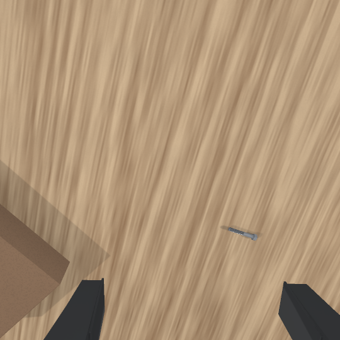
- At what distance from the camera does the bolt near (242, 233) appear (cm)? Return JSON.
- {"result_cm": 24.0}
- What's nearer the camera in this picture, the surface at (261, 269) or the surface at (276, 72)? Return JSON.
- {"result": "surface at (276, 72)"}
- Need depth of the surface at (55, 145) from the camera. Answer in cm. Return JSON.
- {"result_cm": 21.5}
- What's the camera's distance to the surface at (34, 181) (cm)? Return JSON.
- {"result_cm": 22.1}
